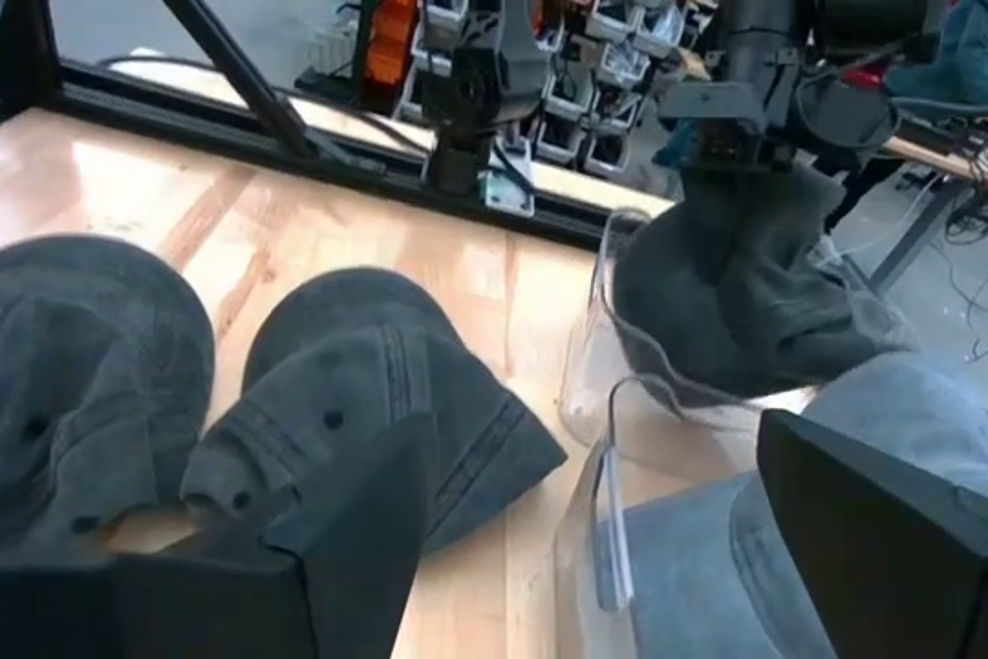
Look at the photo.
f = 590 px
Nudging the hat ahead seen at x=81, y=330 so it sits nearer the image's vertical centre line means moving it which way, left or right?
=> right
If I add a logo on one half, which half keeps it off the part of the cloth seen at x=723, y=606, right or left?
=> left
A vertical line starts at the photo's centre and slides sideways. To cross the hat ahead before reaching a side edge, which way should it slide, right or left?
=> left
